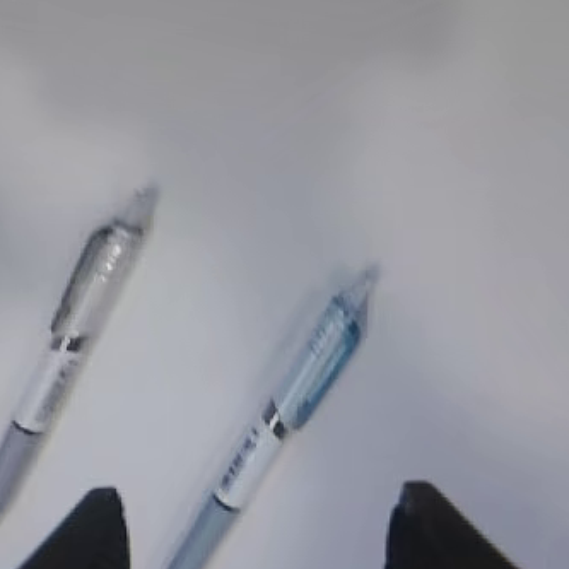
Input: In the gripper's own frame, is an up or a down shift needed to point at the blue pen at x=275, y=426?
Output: Down.
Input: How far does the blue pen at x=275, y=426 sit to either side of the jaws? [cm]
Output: Right: 1.1 centimetres.
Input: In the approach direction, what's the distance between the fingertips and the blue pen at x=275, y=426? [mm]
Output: Roughly 147 millimetres.
